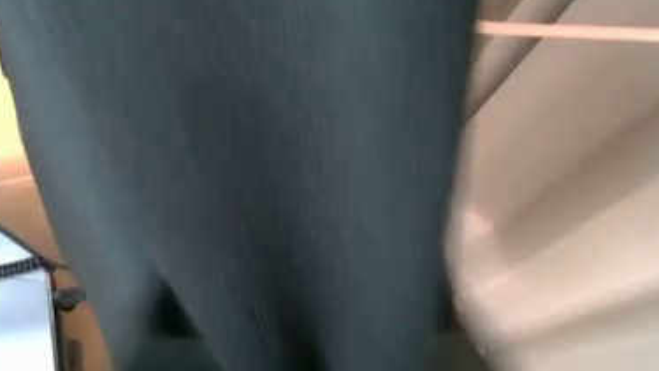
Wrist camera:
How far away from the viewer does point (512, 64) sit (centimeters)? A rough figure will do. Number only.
76
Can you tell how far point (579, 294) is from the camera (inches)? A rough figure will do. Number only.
32
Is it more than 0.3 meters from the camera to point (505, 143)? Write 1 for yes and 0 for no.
1
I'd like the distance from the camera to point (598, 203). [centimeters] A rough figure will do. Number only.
68
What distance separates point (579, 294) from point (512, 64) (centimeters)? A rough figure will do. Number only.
32
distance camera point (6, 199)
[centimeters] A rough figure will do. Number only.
106
